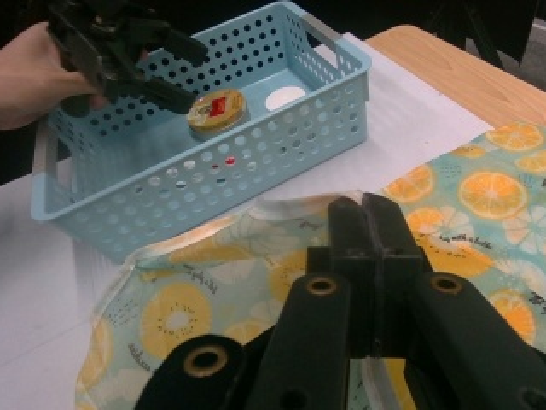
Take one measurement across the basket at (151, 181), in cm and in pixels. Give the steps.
Physical span ≈ 29.1 cm
Opposite edges: (32, 211), (355, 48)
Apparent span = √((355 - 32)² + (211 - 48)²) = 362 px
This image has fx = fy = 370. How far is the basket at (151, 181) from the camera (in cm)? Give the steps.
Distance = focal length · physical span / apparent span = 370 · 29.1 / 362 = 29.7 cm
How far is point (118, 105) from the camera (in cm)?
42.8
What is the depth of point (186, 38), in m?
0.386
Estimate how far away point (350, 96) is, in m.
0.323
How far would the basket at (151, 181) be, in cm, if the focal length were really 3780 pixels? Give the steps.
Distance = focal length · physical span / apparent span = 3780 · 29.1 / 362 = 303.9 cm
